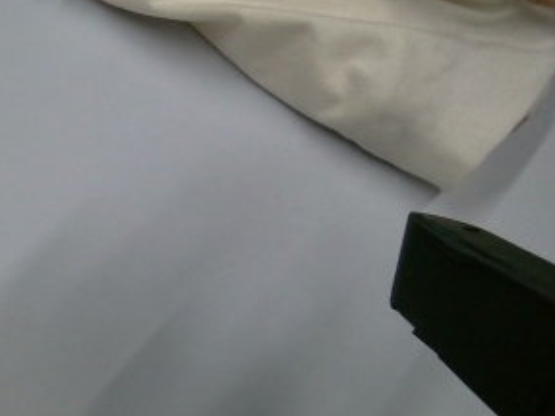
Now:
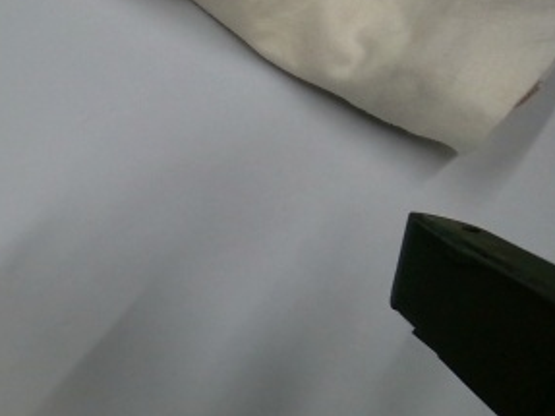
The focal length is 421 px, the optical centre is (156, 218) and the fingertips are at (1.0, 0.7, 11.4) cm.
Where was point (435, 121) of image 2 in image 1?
[418, 162]
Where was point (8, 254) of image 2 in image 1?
[17, 261]
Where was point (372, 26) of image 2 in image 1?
[360, 68]
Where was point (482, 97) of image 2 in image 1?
[459, 145]
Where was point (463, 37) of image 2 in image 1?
[445, 88]
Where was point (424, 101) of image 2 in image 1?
[407, 144]
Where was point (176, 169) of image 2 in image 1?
[181, 190]
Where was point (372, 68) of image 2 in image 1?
[360, 111]
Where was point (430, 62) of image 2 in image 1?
[413, 109]
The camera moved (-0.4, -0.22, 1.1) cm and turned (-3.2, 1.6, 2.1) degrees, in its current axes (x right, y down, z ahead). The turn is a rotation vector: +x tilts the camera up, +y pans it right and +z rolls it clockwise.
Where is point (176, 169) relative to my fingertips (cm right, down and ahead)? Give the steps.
In image 1: (181, 190)
Lens distortion: small
Corrected for the turn = (181, 190) rotated by (3.2, -1.6, -2.1) degrees = (168, 166)
Parallax in x = 168 - 176 = -8 px, too small to triangulate
Estimated depth ~ 15.3 cm
Right of the camera = (x - centre x) * depth / focal length = (176 - 156) * 15.3 / 421 = 0.7 cm
Down from the camera = (y - centre y) * depth / focal length = (169 - 218) * 15.3 / 421 = -1.8 cm
Offset = (right, down, depth) - fingertips = (0.7, -1.8, 15.3) - (1.0, 0.7, 11.4) = (-0.3, -2.5, 3.9) cm
Would closing now pinch that exact spot? no
